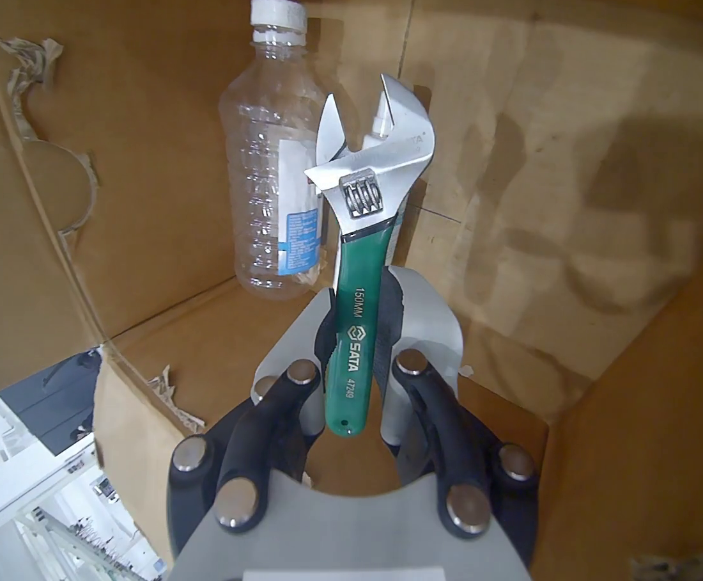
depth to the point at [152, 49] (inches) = 6
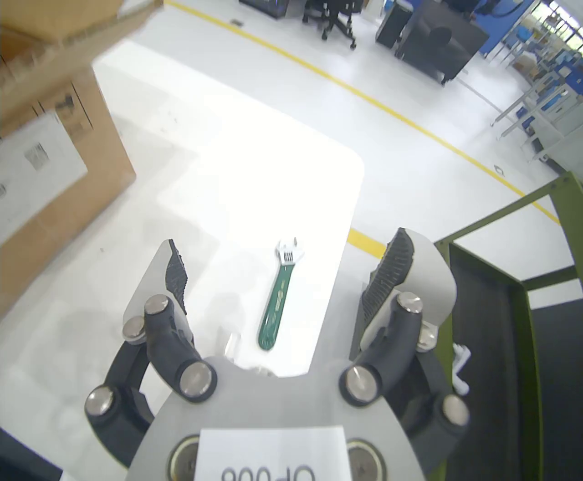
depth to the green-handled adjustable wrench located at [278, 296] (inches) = 11
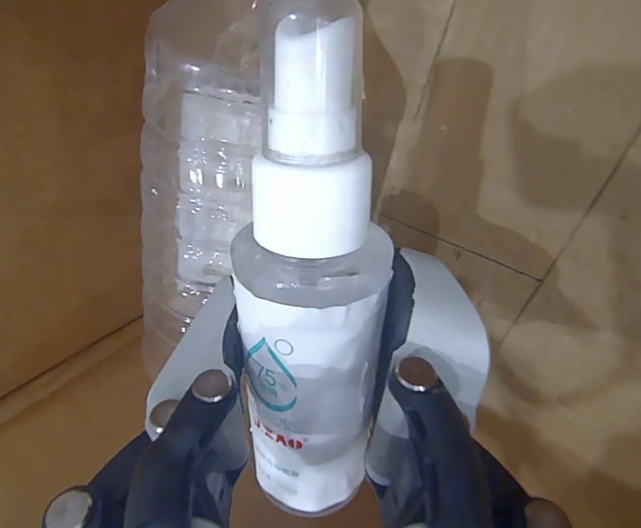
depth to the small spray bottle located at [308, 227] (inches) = 3
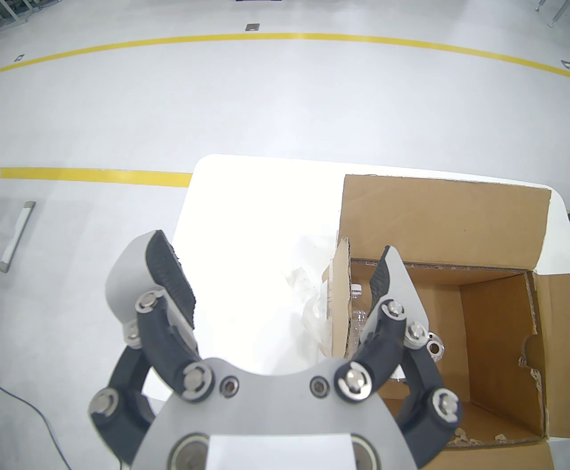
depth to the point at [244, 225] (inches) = 20
